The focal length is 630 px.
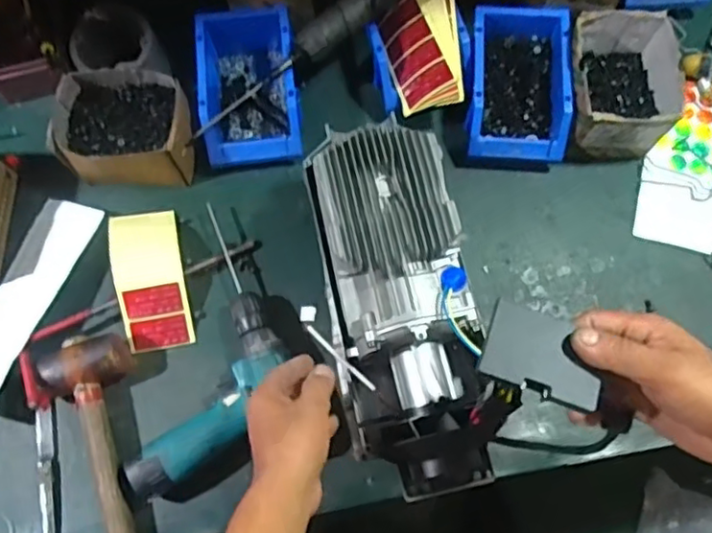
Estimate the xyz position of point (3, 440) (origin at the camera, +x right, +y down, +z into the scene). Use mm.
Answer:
(-386, 191, 693)

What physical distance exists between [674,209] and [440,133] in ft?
0.989

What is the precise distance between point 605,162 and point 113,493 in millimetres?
689

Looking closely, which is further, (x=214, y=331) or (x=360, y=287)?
(x=214, y=331)

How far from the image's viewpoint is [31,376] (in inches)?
26.26

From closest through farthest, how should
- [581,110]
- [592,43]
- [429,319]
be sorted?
1. [429,319]
2. [581,110]
3. [592,43]

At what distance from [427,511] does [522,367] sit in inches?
39.30

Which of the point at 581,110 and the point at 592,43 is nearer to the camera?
the point at 581,110

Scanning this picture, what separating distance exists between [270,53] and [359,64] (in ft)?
0.393

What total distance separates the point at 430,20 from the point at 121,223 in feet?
1.475

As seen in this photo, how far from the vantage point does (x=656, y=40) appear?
0.768 metres

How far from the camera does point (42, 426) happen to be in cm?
69.7

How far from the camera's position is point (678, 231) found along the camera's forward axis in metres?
0.766

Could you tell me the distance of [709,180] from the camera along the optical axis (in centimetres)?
78.2

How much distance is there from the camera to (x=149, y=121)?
0.749m

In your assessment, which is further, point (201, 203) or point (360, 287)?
point (201, 203)

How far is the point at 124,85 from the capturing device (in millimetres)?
759

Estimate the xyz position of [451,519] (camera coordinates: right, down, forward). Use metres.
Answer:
(0.200, 0.529, 1.322)

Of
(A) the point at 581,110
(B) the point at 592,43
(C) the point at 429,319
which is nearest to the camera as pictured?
(C) the point at 429,319

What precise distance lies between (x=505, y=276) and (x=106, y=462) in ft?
1.594

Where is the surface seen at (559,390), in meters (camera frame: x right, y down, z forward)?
(0.136, 0.083, 0.423)

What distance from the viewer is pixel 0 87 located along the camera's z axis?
31.82 inches

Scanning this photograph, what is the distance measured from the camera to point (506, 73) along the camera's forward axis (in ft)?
2.676
